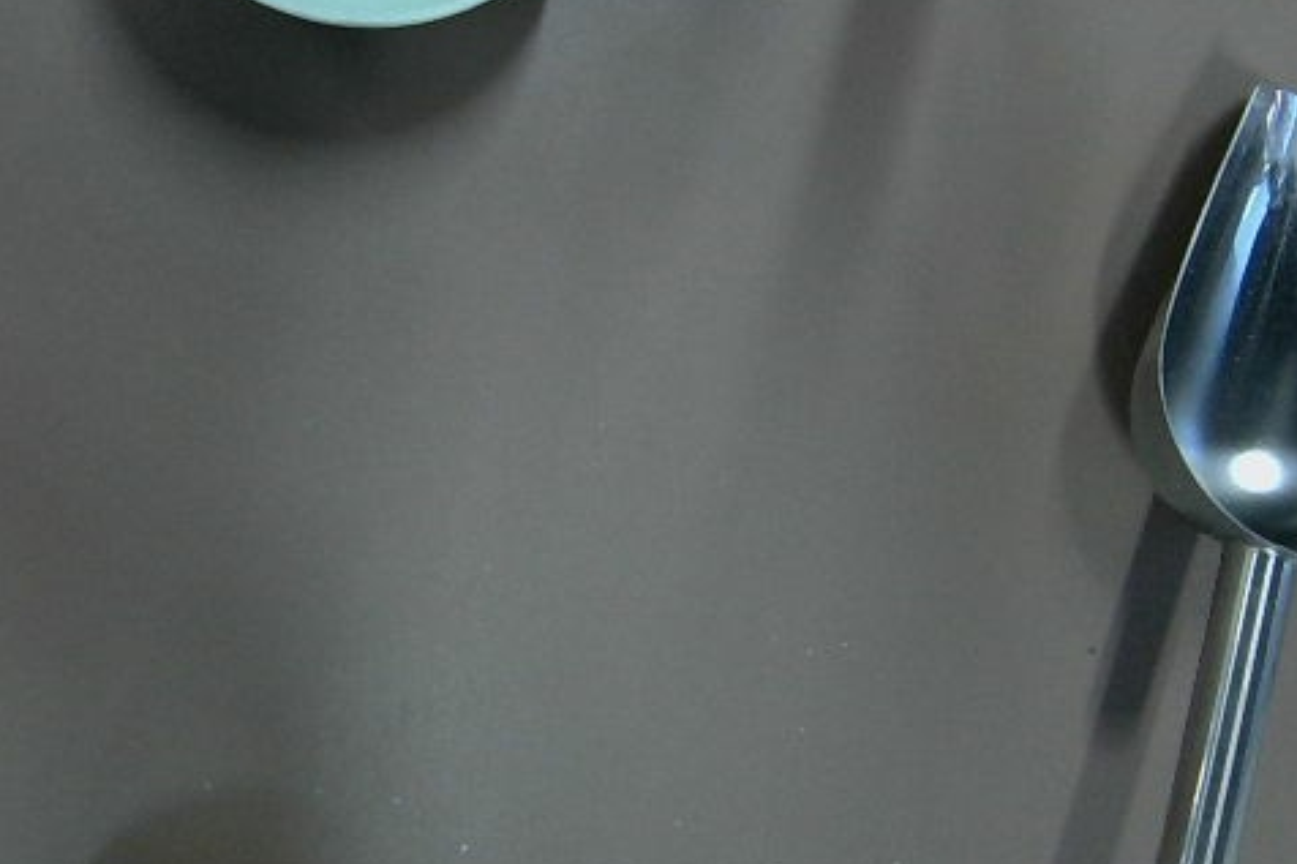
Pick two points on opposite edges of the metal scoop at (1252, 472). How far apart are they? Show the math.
Actual size ~ 19.5 cm
Edge pixels: (1252, 96), (1252, 778)
Apparent size = 778 - 96 = 682 px
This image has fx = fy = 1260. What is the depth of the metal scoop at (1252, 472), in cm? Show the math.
Distance from the camera = focal length * actual size / apparent size = 1260 * 19.5 / 682 = 36.0 cm
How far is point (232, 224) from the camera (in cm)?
36.8
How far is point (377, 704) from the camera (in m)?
0.372
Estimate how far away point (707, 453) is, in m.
0.381
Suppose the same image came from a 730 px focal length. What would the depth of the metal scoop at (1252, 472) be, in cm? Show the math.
Distance from the camera = focal length * actual size / apparent size = 730 * 19.5 / 682 = 20.9 cm
